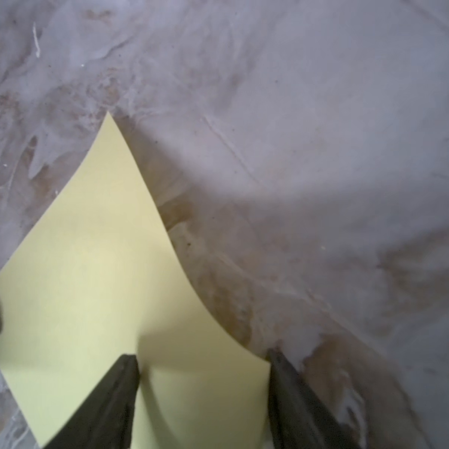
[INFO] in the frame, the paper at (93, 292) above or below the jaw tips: Above.
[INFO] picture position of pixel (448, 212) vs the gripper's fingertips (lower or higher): Higher.
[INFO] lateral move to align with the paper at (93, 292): Left 5 cm.
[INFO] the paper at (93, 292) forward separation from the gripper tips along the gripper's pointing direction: 3 cm.
